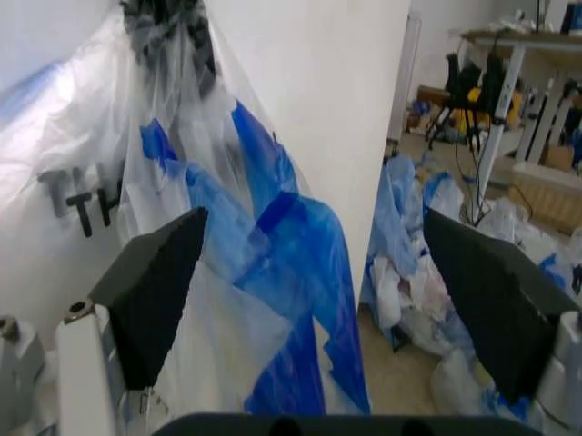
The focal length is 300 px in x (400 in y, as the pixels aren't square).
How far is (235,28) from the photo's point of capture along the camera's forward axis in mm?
352

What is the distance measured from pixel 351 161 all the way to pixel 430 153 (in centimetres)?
277.5

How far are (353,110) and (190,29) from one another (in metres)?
0.350

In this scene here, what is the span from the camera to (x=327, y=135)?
1.720ft

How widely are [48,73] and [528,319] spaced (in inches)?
12.78

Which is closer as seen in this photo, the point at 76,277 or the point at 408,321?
the point at 76,277

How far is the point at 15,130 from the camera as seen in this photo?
0.222 metres

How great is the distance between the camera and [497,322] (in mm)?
89

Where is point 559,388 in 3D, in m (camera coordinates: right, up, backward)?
(0.064, -0.030, -0.071)

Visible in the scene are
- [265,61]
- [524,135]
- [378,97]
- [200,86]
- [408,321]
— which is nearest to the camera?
[200,86]

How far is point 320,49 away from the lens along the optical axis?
1.503ft

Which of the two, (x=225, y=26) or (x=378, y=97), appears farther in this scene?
(x=378, y=97)

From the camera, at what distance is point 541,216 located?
195.0 centimetres

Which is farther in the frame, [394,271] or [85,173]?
[394,271]

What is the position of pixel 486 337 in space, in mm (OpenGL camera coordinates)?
(62, -28, -94)

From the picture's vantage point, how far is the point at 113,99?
0.842 feet

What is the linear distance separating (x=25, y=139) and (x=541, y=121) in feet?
9.428

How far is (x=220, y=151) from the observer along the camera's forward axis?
326mm

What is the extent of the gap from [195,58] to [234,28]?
0.083 meters

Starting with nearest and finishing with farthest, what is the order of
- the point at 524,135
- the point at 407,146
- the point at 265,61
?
the point at 265,61 → the point at 524,135 → the point at 407,146

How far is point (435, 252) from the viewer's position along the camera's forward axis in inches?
4.83

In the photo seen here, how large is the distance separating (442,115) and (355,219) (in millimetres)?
3156

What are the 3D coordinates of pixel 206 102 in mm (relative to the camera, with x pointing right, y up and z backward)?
(-89, 93, -311)
